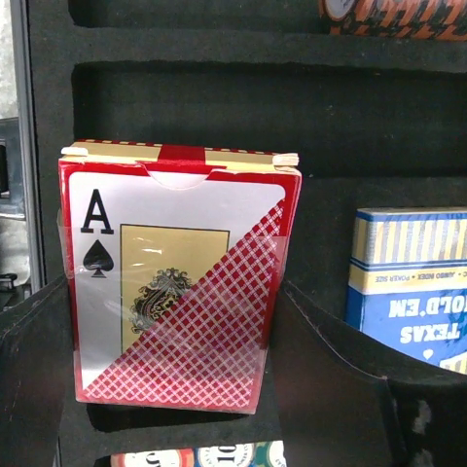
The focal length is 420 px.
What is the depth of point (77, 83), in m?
0.149
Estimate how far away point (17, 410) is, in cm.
9.0
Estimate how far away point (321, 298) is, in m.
0.173
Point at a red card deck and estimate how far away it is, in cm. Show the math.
Position in the image: (178, 211)
Endpoints: (66, 269), (278, 284)
Span in the image = √((278 − 66)² + (284 − 269)²) = 213 px
Real span ≈ 6.4 cm
Depth = focal length × real span ÷ span in the image = 420 × 6.4 ÷ 213 = 12.6 cm
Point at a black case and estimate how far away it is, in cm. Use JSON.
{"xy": [421, 122], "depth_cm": 18.5}
